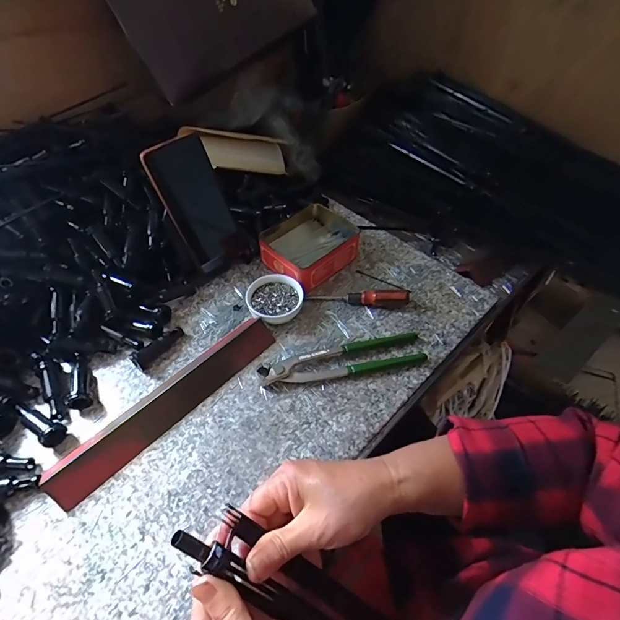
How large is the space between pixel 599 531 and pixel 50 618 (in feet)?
1.427

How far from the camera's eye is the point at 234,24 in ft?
1.673

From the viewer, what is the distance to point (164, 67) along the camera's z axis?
1.599ft

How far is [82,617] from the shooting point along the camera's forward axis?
282mm

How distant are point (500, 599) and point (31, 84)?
29.16 inches

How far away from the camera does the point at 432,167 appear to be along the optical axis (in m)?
0.606

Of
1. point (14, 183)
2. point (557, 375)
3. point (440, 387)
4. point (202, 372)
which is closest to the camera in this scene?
point (202, 372)

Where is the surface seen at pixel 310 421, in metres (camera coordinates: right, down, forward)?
(0.000, 0.120, 0.383)

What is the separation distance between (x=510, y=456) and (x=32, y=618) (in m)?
0.401

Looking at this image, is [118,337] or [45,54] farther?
[45,54]

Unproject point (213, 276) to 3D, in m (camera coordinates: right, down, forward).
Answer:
(-0.141, -0.048, 0.519)

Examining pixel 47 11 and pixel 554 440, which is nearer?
pixel 554 440

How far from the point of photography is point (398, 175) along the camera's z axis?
0.621 meters

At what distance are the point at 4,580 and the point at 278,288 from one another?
37.7 cm

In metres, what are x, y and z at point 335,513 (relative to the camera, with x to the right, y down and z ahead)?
(0.018, 0.145, 0.253)

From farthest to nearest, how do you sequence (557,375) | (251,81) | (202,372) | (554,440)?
(557,375) > (251,81) > (202,372) > (554,440)

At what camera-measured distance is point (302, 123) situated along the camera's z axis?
2.254 ft

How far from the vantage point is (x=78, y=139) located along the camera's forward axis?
1.598 feet

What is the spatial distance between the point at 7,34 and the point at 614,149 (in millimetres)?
909

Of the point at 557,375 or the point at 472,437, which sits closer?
the point at 472,437

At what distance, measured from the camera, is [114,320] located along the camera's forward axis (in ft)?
1.427

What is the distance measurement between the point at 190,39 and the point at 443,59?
22.05 inches

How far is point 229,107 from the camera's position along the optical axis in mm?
587
